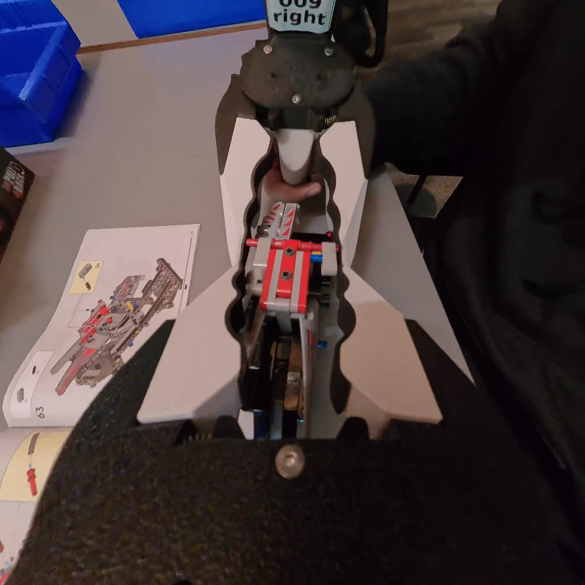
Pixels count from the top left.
Quick one: depth of the open instruction booklet near (x=126, y=317)? Use a full sentence.
As far as I can tell, the open instruction booklet near (x=126, y=317) is 227 mm from the camera.

From the surface at (x=303, y=335), how far is the open instruction booklet near (x=126, y=317)? Use a full sentence.
distance from the surface at (x=303, y=335) to the open instruction booklet near (x=126, y=317) is roughly 187 mm

For the surface at (x=303, y=335) and the surface at (x=108, y=292), whose distance to the camera is larger? Use a full sentence.
Of the surface at (x=303, y=335) and the surface at (x=108, y=292), the more remote from the camera is the surface at (x=108, y=292).

The surface at (x=114, y=143) is how far from the camera? Use a full sentence.
The image puts the surface at (x=114, y=143) at a depth of 331 mm.

